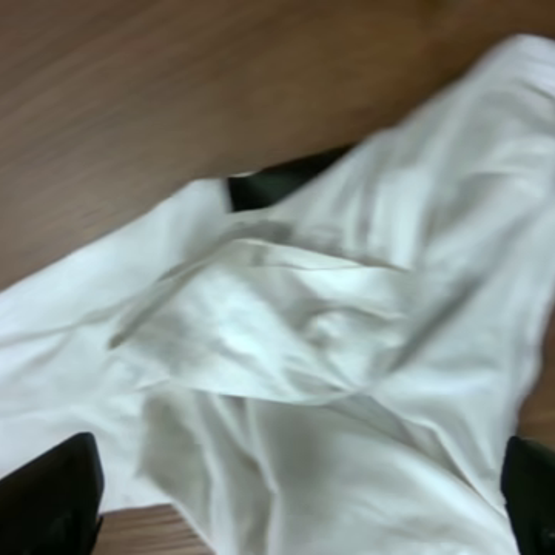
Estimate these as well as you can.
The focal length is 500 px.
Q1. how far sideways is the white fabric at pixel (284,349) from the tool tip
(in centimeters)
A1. 1.4 to the left

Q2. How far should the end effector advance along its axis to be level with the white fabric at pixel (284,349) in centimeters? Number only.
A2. 12.9

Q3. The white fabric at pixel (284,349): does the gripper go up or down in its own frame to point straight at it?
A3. down

